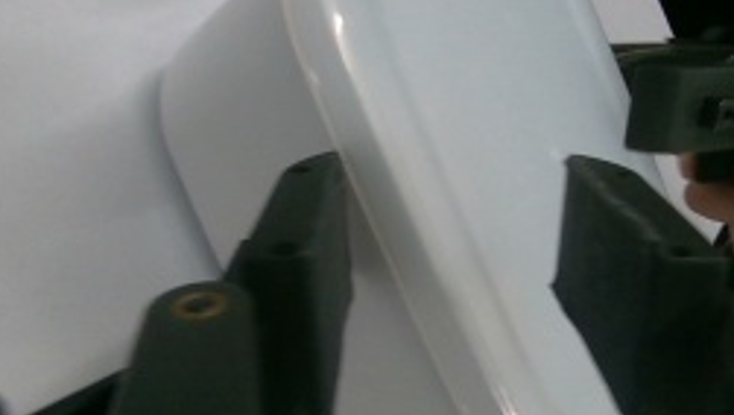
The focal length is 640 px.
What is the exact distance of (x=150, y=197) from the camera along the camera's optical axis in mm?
140

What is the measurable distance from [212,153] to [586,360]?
85mm

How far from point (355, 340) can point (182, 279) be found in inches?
1.83

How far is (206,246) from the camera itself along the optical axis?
146 millimetres

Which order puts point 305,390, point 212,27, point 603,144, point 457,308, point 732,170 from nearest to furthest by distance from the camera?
point 305,390 < point 457,308 < point 212,27 < point 603,144 < point 732,170

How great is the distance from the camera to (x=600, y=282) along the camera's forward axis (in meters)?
0.088

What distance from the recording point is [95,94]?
138 millimetres

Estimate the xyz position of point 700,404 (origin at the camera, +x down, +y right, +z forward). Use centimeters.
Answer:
(2.4, 4.1, 7.5)

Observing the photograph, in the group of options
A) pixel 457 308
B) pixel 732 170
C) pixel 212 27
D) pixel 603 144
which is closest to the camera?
pixel 457 308

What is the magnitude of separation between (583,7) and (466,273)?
0.343ft

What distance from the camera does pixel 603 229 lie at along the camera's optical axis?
0.088 meters

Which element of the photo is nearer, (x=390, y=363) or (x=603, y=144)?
(x=390, y=363)

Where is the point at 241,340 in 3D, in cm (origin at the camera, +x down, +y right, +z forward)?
(1.4, -1.3, 6.8)

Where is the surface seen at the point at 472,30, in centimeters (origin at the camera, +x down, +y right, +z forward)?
(-3.7, 2.2, 13.3)

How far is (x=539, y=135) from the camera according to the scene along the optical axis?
13.8 centimetres

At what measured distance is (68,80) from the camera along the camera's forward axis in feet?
0.444

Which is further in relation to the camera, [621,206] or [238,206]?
[238,206]

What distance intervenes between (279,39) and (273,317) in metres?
0.057

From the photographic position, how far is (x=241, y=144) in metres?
0.119

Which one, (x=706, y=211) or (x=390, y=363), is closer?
(x=390, y=363)

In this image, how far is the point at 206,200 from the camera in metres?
0.140

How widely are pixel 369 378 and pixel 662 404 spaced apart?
0.054 metres

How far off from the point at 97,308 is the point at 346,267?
5.8cm
